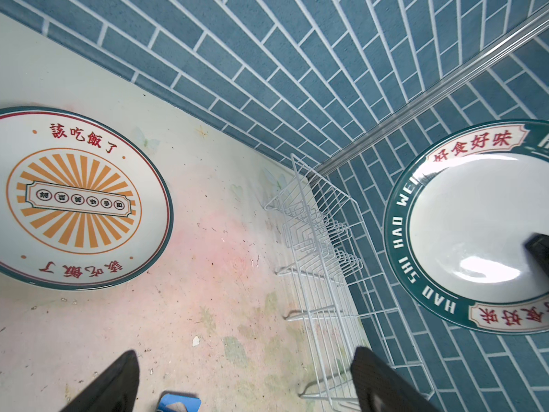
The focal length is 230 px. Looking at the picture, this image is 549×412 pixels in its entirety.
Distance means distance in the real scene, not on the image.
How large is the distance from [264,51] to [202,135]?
0.188 m

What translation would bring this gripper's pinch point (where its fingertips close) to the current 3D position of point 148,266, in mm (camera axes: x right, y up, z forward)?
(-132, -6, 155)

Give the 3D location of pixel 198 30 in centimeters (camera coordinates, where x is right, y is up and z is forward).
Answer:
(-12.8, 26.8, 38.9)

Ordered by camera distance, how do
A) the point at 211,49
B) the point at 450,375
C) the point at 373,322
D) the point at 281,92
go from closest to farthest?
the point at 211,49
the point at 281,92
the point at 450,375
the point at 373,322

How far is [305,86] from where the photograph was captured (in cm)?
56.1

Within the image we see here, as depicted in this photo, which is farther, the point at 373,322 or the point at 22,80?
the point at 373,322

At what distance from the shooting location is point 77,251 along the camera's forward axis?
213 millimetres

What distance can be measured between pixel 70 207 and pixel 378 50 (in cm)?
63.0

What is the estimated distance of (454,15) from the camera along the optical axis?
0.553 metres

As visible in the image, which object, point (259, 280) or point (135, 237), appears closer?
point (135, 237)

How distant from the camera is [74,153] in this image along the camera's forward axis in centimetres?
25.2

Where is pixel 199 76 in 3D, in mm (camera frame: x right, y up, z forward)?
(-150, 233, 451)

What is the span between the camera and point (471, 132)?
10.73 inches

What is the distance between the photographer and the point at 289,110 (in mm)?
605

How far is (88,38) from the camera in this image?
13.38 inches

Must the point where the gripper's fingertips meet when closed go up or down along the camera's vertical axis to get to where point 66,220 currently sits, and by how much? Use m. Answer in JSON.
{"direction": "up", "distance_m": 0.044}

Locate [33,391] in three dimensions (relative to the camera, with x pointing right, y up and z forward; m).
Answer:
(-0.190, -0.136, 0.147)

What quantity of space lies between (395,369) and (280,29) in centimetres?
80.9

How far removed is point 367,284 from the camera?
2.394 ft

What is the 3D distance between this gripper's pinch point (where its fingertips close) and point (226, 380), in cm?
24.7

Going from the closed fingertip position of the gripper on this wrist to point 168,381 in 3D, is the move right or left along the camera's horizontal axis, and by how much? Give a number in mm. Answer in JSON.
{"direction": "left", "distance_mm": 102}

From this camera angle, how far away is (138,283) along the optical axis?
0.813ft

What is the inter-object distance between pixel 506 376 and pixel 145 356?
737 millimetres

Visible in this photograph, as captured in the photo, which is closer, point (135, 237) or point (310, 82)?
point (135, 237)

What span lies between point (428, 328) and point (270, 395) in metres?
0.506

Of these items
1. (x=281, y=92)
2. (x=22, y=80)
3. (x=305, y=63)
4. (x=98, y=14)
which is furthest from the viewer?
(x=281, y=92)

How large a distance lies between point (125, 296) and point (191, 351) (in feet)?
0.332
